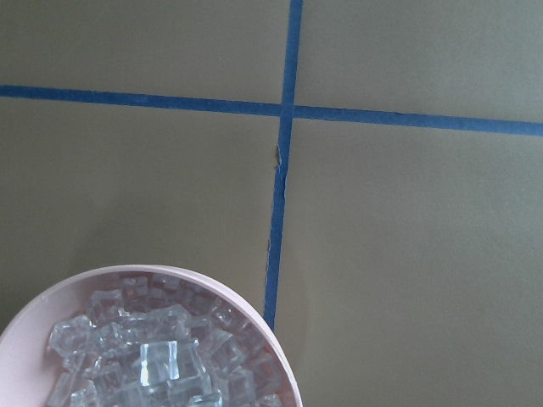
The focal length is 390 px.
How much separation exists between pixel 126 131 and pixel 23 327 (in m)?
0.165

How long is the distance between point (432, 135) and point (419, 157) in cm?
2.0

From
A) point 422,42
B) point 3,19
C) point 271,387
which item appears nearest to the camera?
point 271,387

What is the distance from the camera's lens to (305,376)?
328 mm

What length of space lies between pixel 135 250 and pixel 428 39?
0.295m

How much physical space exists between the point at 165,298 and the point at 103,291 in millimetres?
48

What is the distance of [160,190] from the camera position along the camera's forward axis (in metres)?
0.329

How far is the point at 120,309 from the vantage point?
0.288 metres

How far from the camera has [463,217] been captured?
1.033 feet

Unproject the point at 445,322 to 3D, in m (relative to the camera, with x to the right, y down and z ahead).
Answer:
(0.141, 0.098, 0.320)

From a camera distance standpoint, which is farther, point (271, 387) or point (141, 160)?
point (141, 160)

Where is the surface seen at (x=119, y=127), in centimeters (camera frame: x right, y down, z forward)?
(-12.9, -6.3, 32.9)

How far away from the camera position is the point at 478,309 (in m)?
0.317

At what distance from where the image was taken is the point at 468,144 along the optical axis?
31.2 centimetres

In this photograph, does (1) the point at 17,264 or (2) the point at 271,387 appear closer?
(2) the point at 271,387

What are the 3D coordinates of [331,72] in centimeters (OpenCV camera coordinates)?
(4.7, -10.5, 31.6)

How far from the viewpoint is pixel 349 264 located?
32.2 centimetres

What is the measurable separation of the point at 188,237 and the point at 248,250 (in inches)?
2.01

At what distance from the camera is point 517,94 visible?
1.011 ft

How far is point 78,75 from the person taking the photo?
1.080 ft

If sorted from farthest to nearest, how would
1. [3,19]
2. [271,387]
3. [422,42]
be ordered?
[3,19]
[422,42]
[271,387]

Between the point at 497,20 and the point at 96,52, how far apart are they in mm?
325
